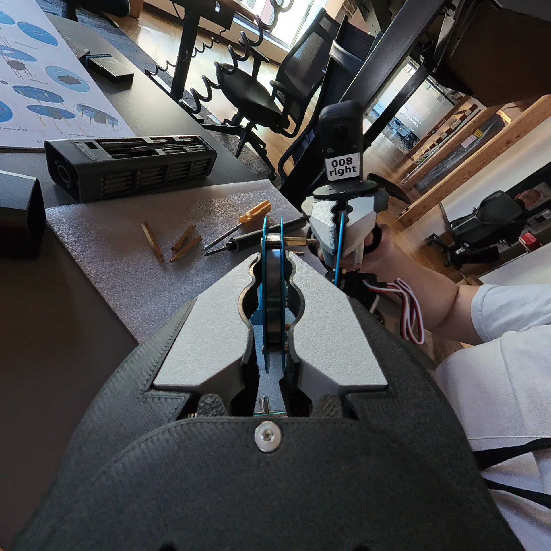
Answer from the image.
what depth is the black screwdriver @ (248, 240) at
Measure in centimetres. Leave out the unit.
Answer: 27.0
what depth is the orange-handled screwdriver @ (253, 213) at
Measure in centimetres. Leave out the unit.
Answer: 30.5
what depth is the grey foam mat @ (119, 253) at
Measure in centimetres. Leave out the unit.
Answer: 19.7
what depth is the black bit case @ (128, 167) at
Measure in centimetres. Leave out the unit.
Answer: 21.5
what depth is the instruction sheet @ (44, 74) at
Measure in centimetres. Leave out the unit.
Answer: 26.6
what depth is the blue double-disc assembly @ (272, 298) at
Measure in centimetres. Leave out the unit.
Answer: 12.9
